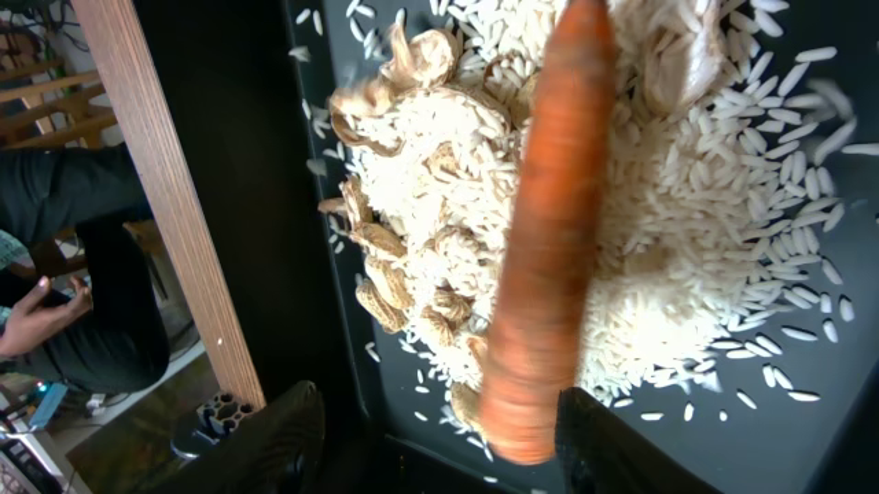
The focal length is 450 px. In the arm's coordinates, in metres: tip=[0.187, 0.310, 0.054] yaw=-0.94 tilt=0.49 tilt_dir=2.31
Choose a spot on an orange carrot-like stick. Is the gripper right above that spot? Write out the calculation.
Orange carrot-like stick: pixel (532, 358)
Where the gripper would land: (494, 324)
Gap right in the picture ~ 0.012 m
Gap up in the picture ~ -0.005 m
Picture right, in the arm's axes = (cos(yaw), sin(yaw)) = (cos(-0.94), sin(-0.94)) = (0.590, -0.808)
Picture up, in the arm's axes = (-sin(yaw), cos(yaw)) = (0.808, 0.590)
Move = gap right * picture right + gap up * picture up = 0.012 * (0.590, -0.808) + (-0.005) * (0.808, 0.590) = (0.003, -0.013) m
New position = tip + move = (0.187, 0.310) + (0.003, -0.013) = (0.190, 0.297) m
Length of the move = sqrt(0.003**2 + (-0.013)**2) = 0.013 m
Lined up (within 0.02 m)? 0.013 < 0.02, so yes
